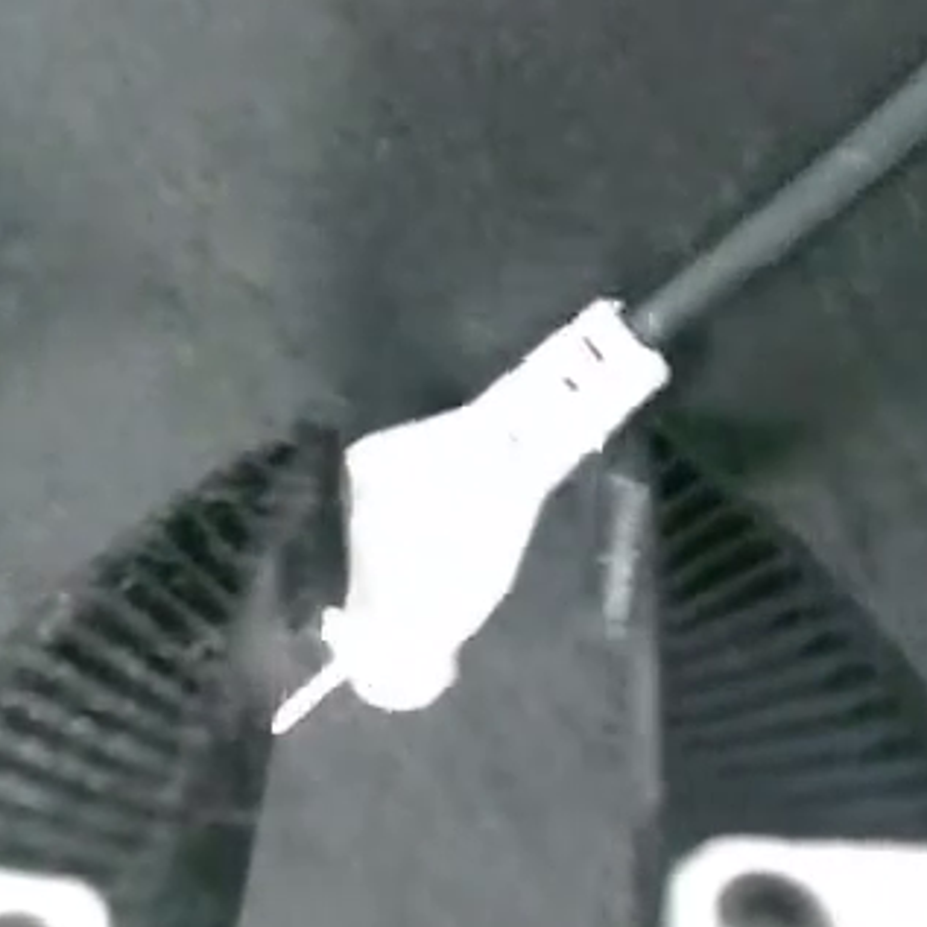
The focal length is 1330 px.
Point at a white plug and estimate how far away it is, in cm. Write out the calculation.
Location: (445, 489)
Edge pixels: (353, 449), (519, 568)
Apparent size = sqrt((519 - 353)^2 + (568 - 449)^2) = 204 px
Real size: about 1.8 cm
Distance = focal length * real size / apparent size = 1330 * 1.8 / 204 = 11.7 cm
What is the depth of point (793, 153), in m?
0.107
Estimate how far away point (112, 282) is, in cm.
12.0
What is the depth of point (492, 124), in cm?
11.0
